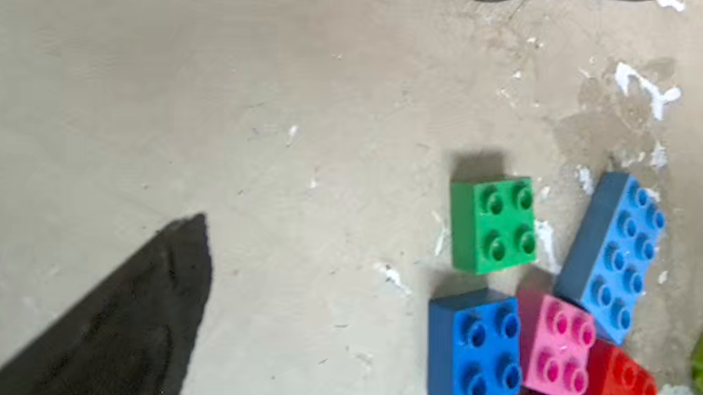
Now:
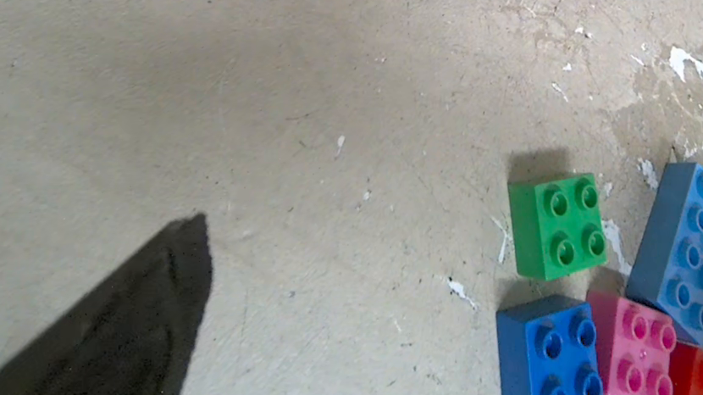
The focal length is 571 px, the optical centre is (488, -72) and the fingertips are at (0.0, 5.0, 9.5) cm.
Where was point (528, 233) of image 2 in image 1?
[464, 228]
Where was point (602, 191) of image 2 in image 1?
[539, 194]
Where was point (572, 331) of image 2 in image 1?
[497, 322]
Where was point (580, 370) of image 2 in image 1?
[502, 359]
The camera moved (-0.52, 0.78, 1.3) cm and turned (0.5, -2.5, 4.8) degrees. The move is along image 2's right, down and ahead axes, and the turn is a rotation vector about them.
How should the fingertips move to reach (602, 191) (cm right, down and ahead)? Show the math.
Same point in image 1: (539, 194)
Lens distortion: small, but non-square pixels can throw off triangulation
Depth by eye ~ 26.3 cm
Right of the camera ~ 5.2 cm
Down from the camera ~ 11.4 cm
Offset = (right, down, depth) - fingertips = (5.2, 11.4, 26.3) - (0.0, 5.0, 9.5) = (5.2, 6.4, 16.8) cm
Would closing now pinch that exact spot? no
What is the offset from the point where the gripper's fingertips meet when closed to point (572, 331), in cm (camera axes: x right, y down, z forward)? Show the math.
Same point in image 1: (497, 322)
Lens distortion: small, but non-square pixels can throw off triangulation
Depth by eye ~ 20.9 cm
Right of the camera ~ 3.1 cm
Down from the camera ~ 13.8 cm
Offset = (right, down, depth) - fingertips = (3.1, 13.8, 20.9) - (0.0, 5.0, 9.5) = (3.1, 8.8, 11.4) cm
Would closing now pinch that exact spot? no
